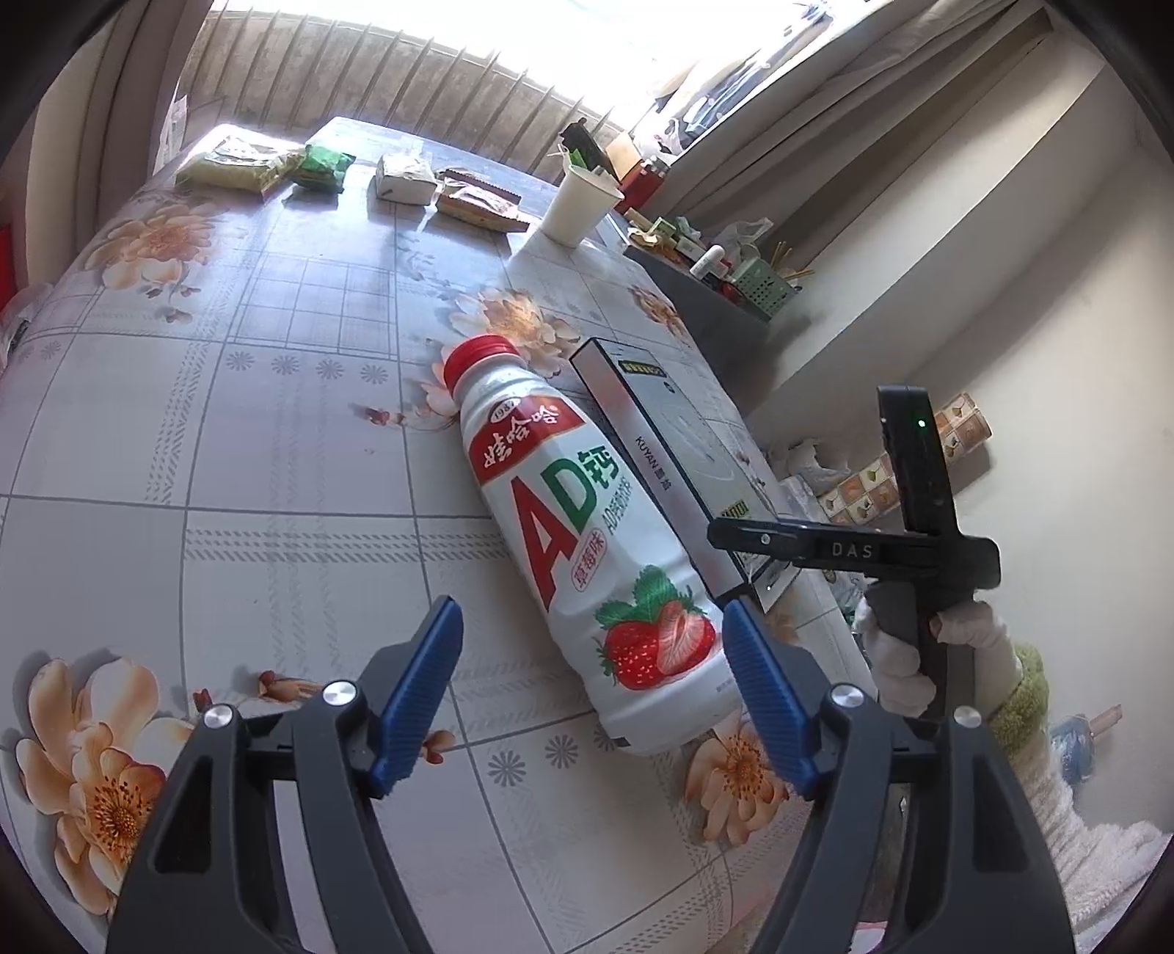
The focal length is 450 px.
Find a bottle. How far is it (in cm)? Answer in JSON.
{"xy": [617, 588], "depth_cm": 15.4}
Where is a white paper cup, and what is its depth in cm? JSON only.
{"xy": [585, 197], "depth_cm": 41.6}
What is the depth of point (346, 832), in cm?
4.0
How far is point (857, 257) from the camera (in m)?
1.09
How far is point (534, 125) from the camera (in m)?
1.56
